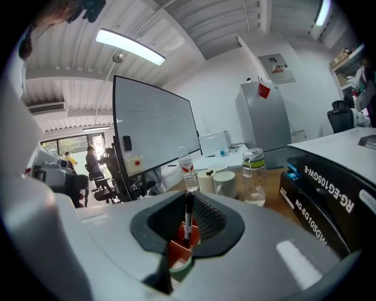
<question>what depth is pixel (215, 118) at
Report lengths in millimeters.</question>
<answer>About 1735 mm.</answer>
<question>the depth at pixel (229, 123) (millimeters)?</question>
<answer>Depth: 1607 mm.</answer>
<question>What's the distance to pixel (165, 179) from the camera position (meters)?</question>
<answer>Estimated at 1.895 m.</answer>
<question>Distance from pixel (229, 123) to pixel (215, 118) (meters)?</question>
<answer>Estimated: 0.280 m.</answer>
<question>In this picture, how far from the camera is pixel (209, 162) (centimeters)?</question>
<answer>80.2 cm from the camera.</answer>
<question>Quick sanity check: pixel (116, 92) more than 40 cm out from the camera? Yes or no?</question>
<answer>Yes</answer>
